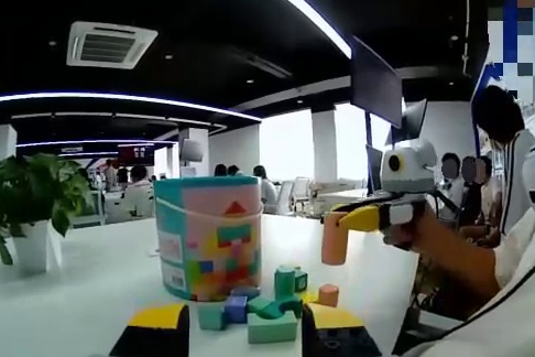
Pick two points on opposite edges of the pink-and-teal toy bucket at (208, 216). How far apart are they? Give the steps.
Physical span ≈ 17.1 cm
Edges: (159, 240), (260, 237)
Span in pixels = √((260 − 159)² + (240 − 237)²) = 101 px
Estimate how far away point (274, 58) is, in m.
3.19
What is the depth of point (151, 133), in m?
6.13
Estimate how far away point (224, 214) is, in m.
0.35
